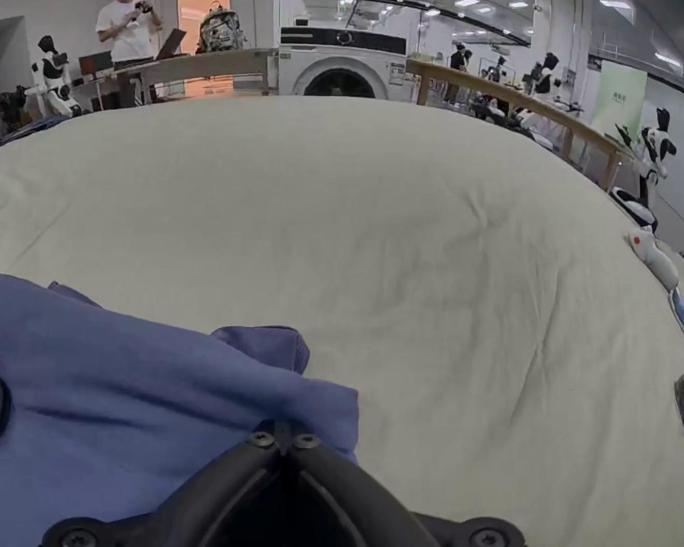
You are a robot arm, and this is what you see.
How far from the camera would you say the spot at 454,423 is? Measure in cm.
12.8 cm.

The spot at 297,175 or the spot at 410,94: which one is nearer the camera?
The spot at 297,175.

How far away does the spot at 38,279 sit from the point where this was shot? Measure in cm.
14.2 cm.

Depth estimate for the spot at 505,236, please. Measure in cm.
26.5 cm.

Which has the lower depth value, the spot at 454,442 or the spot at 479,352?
The spot at 454,442.

